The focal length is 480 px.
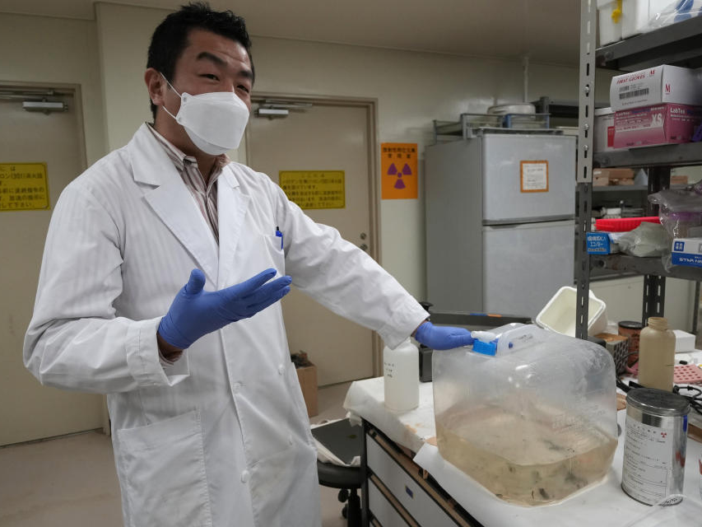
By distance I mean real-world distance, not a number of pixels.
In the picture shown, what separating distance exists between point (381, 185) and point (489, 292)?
1.04 metres

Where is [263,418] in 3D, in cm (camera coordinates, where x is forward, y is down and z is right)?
(116, 37, -21)

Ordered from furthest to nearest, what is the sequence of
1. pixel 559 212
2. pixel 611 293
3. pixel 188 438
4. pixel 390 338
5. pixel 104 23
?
1. pixel 611 293
2. pixel 559 212
3. pixel 104 23
4. pixel 390 338
5. pixel 188 438

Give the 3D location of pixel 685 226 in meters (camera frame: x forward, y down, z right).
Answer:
(1.02, -0.08, 0.72)

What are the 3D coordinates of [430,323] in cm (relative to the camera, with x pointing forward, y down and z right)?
(126, 16, 21)

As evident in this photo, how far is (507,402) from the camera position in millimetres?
972

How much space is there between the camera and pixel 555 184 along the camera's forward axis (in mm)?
3133

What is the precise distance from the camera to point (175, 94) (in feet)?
3.87

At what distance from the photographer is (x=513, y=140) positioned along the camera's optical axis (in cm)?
295

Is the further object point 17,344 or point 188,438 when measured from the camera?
point 17,344

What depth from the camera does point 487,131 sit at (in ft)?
9.72

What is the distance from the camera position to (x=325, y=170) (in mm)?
3319

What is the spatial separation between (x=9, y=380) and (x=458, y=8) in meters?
3.26

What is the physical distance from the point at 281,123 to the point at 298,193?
1.50ft

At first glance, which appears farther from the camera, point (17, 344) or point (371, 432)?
point (17, 344)

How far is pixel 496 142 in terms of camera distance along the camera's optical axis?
291 centimetres

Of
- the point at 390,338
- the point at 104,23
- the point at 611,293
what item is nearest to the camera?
the point at 390,338

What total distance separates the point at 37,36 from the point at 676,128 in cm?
296

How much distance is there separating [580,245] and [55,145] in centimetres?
283

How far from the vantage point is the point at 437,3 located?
98.6 inches

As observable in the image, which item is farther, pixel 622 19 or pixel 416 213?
pixel 416 213

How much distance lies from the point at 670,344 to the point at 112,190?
140 cm

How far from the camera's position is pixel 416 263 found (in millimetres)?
3532
